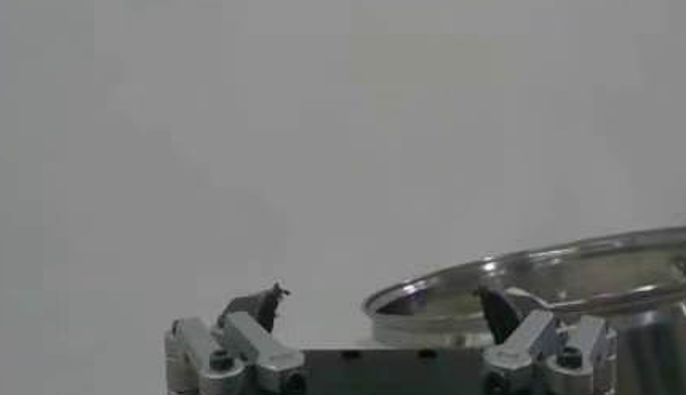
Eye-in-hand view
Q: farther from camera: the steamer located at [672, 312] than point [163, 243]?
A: no
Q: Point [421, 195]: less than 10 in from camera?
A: no
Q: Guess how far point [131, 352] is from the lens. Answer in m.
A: That's 0.677 m.
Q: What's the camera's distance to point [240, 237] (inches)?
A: The depth is 27.2 in.
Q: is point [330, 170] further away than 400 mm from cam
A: yes
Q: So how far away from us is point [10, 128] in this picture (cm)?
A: Approximately 66.1 cm.
